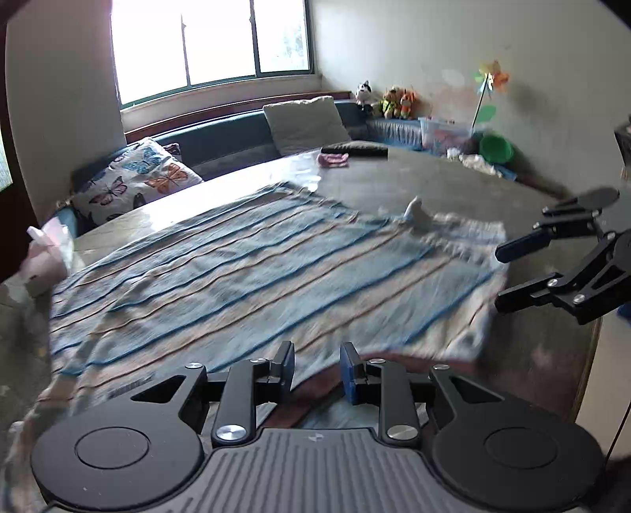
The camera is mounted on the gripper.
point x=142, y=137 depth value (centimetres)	170
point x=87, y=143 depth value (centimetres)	128
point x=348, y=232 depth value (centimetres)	34
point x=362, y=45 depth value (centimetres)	207
